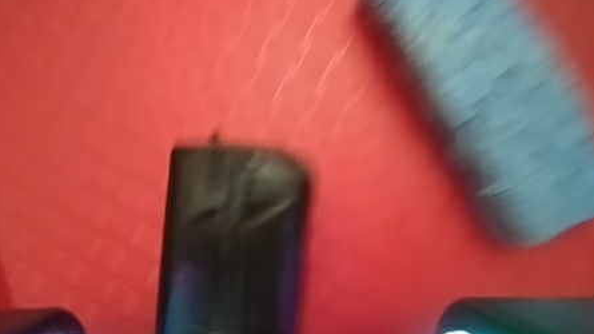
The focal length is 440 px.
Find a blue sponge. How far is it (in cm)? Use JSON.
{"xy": [510, 111], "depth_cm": 9.4}
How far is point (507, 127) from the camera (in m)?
0.094
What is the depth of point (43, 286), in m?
0.116
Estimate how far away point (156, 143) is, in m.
0.115
